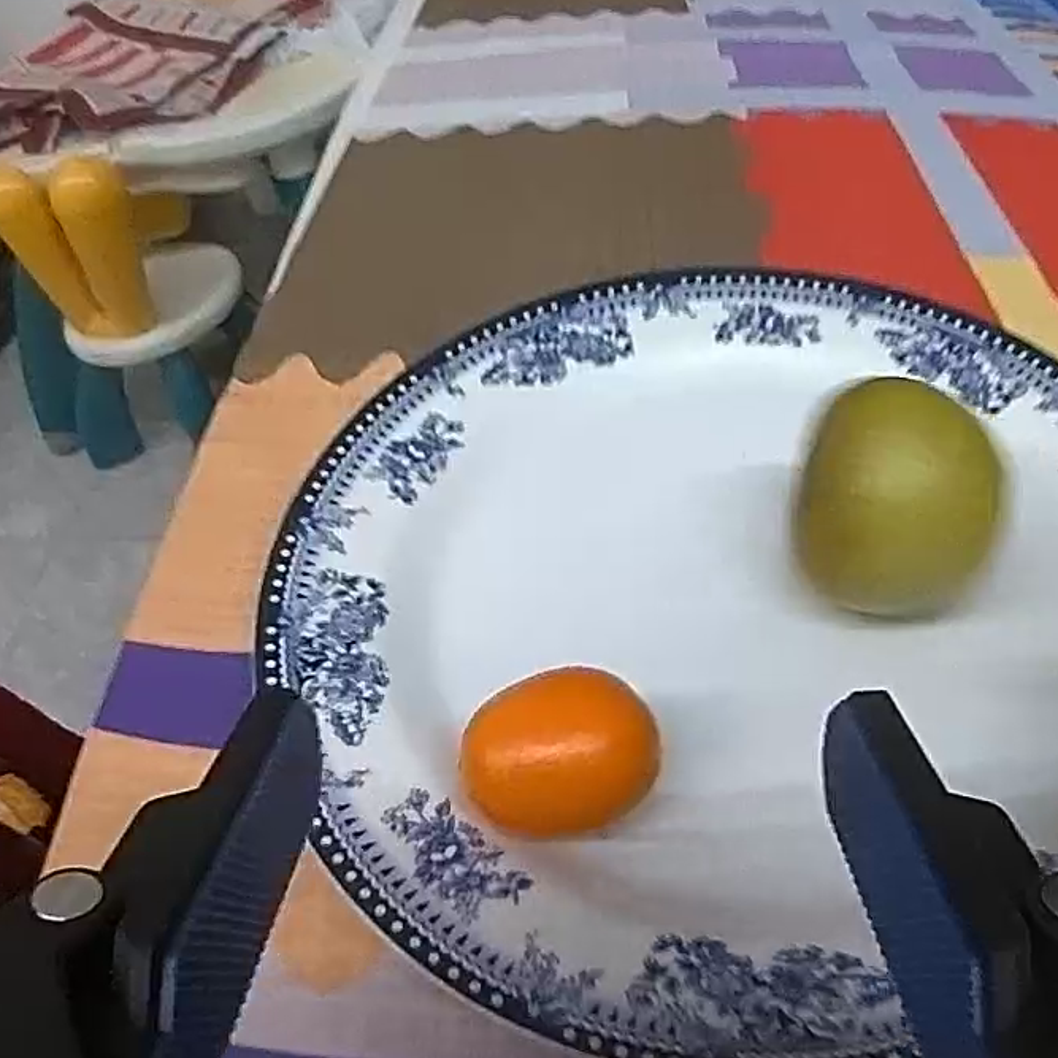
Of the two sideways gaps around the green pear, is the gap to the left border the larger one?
yes
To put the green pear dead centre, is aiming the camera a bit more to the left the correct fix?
no
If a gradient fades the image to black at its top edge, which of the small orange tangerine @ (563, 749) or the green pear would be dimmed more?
the green pear
